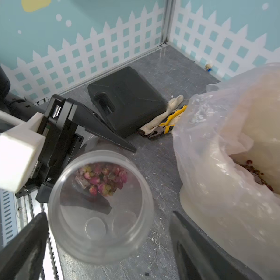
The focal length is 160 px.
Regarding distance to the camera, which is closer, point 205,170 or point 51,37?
point 205,170

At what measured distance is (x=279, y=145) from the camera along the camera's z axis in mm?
345

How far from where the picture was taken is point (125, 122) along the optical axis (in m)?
0.469

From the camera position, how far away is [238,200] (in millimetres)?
189

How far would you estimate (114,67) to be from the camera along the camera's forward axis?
71.9 cm

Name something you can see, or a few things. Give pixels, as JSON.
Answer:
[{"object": "clear lidless jar", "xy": [99, 208]}]

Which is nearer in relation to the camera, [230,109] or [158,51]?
[230,109]

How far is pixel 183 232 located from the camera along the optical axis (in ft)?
0.303

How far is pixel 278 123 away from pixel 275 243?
20.8 centimetres

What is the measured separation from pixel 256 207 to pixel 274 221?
15mm

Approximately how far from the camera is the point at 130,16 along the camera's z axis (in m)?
0.651

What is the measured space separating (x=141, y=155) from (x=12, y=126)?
413 mm

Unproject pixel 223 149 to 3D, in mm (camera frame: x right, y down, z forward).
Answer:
(91, 10, 200)

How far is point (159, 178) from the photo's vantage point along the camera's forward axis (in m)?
0.458

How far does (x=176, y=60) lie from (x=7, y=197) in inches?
31.30

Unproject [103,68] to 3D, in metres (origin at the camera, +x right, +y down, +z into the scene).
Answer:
(-0.183, -0.330, 0.746)

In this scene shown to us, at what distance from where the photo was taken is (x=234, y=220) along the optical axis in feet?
0.650

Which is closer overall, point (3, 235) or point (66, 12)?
point (3, 235)
